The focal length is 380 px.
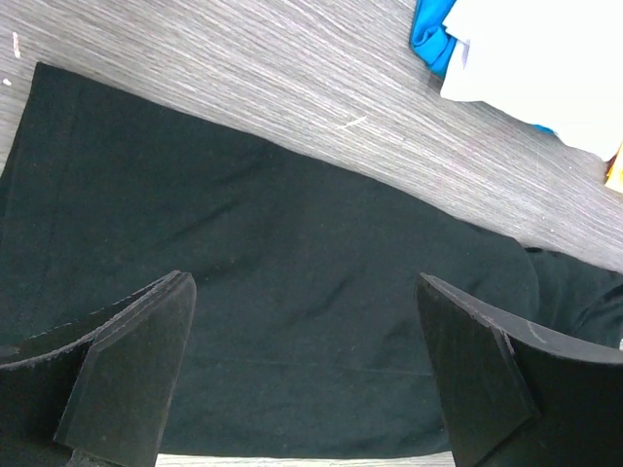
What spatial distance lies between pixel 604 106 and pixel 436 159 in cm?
13.9

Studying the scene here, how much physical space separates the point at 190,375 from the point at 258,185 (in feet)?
0.418

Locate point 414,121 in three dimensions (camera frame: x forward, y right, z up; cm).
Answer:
(28.2, 7.5, 8.5)

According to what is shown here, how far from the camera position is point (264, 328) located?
0.838ft

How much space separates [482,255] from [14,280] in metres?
0.324

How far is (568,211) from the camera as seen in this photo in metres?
0.386

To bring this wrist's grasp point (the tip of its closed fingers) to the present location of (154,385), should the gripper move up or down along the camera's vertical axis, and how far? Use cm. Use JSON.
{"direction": "down", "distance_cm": 2.6}

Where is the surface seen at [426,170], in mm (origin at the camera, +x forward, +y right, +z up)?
(296, 89, 50)

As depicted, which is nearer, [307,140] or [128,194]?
[128,194]

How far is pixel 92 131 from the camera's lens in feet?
0.636

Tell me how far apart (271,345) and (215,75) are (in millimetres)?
174

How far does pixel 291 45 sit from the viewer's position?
23.3 centimetres

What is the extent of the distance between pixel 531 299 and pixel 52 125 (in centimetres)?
38.8

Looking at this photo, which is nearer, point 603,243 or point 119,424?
point 119,424

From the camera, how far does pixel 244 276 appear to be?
0.244 metres

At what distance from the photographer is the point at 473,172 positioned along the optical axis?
318mm

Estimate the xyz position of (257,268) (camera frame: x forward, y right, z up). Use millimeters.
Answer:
(247, -35, -21)

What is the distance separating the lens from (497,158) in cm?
32.7

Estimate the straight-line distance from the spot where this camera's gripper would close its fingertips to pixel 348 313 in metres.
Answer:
0.142

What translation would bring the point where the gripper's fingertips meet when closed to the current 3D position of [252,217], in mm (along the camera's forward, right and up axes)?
(91, -34, 30)

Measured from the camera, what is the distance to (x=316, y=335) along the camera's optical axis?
273mm

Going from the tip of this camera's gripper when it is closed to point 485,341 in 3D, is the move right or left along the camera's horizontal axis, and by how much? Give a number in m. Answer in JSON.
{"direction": "right", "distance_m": 0.045}

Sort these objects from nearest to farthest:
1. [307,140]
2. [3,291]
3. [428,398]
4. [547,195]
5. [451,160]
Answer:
1. [3,291]
2. [307,140]
3. [451,160]
4. [428,398]
5. [547,195]

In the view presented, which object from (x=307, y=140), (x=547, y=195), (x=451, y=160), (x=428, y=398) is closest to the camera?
(x=307, y=140)

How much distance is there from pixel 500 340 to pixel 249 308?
186 millimetres

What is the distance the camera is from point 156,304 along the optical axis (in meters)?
0.112

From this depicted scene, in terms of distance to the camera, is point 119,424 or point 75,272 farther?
point 75,272
